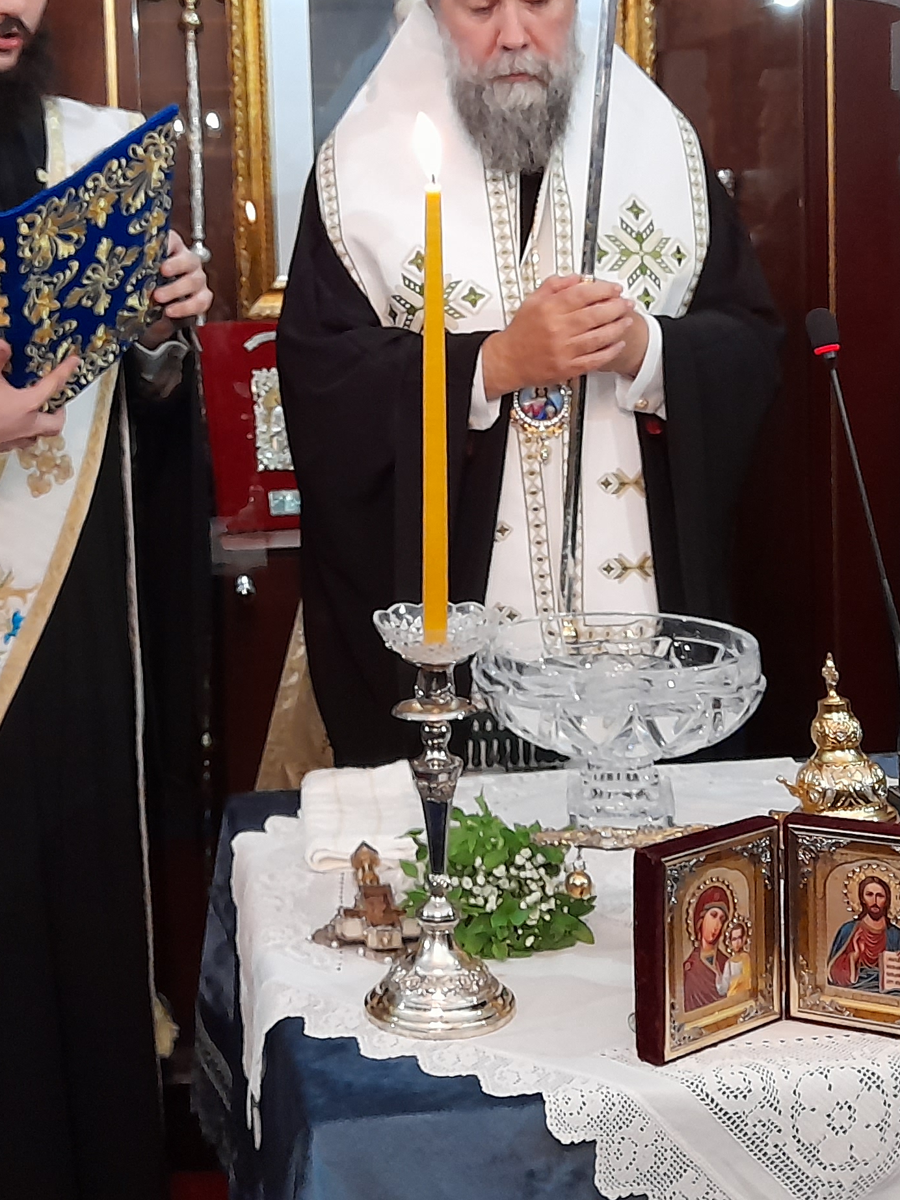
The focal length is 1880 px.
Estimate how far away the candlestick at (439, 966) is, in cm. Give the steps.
Endpoints: (447, 605), (447, 1036)
Physical span ≈ 31.5 cm
Span in the image = 1036 - 605 = 431 px
Distance from the camera = focal length × physical span / span in the image = 1880 × 31.5 / 431 = 137.4 cm
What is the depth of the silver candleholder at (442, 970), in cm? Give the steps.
Endpoints: (422, 604), (436, 1039)
Physical span ≈ 31.7 cm
Span in the image = √((436 - 422)² + (1039 - 604)²) = 435 px
Distance from the camera = focal length × physical span / span in the image = 1880 × 31.7 / 435 = 137.0 cm
